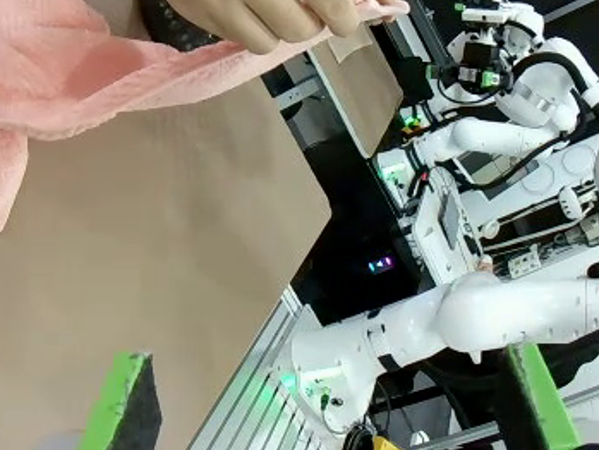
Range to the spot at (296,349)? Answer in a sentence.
From the look of it, the spot at (296,349) is 113.6 centimeters from the camera.
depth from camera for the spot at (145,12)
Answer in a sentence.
Relative to the camera, the spot at (145,12) sits at a depth of 86.5 centimeters.
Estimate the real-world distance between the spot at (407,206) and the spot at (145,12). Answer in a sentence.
The real-world distance between the spot at (407,206) and the spot at (145,12) is approximately 145.2 centimeters.
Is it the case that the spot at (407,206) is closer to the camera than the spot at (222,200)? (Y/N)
N
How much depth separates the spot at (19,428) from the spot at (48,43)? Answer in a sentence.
Along the depth axis, the spot at (48,43) lies beyond the spot at (19,428) by 17.6 centimeters.
